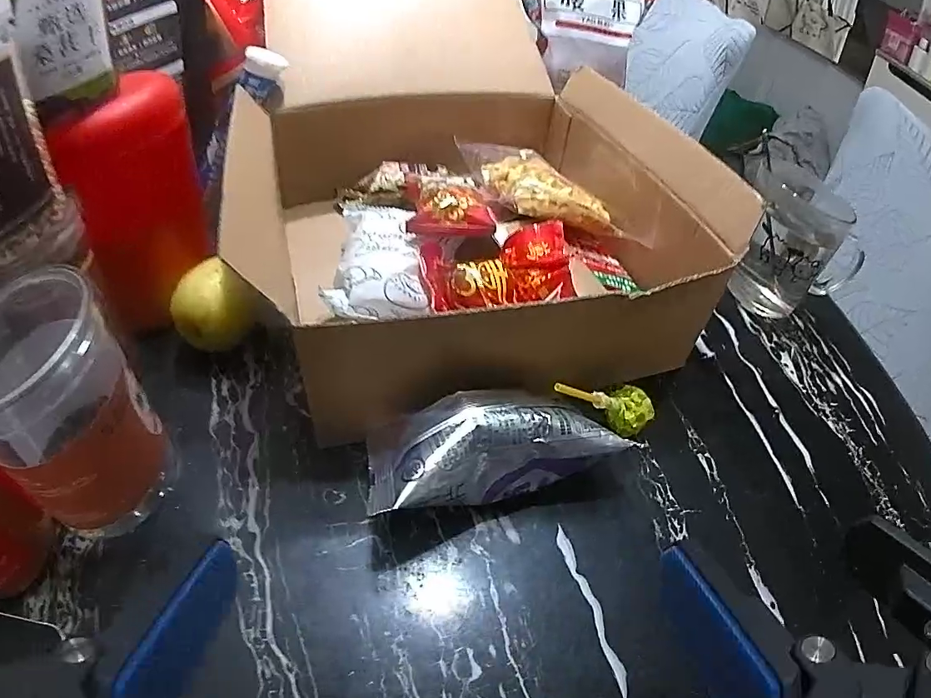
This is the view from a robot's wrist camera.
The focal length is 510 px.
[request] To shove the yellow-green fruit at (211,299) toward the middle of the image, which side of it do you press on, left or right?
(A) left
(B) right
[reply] A
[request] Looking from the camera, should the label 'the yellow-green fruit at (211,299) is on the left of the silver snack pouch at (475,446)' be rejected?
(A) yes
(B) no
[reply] B
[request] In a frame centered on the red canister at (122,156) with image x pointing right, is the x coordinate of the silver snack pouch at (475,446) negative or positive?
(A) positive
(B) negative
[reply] A
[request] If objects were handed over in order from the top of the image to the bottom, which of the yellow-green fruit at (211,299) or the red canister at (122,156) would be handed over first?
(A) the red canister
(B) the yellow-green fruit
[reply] A
